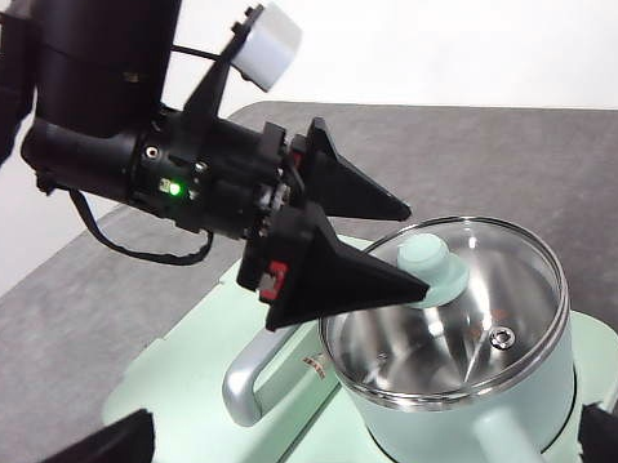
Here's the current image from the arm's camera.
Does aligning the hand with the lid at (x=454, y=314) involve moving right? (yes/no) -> Yes.
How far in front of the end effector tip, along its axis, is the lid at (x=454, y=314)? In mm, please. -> 210mm.
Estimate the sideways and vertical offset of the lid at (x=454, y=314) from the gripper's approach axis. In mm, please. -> 52mm to the right / 67mm down.
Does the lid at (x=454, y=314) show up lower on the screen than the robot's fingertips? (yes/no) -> No.
